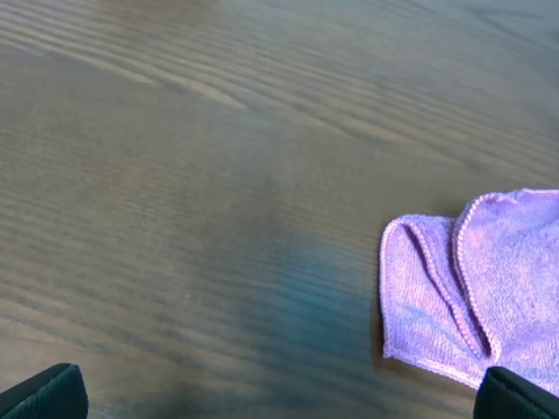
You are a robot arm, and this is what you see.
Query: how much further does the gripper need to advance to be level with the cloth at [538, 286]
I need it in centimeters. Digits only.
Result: 14.6
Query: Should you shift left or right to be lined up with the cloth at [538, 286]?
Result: right
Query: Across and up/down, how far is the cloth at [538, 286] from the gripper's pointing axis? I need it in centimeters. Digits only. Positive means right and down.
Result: (15.8, 6.7)
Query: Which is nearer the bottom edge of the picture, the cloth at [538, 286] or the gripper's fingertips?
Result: the gripper's fingertips
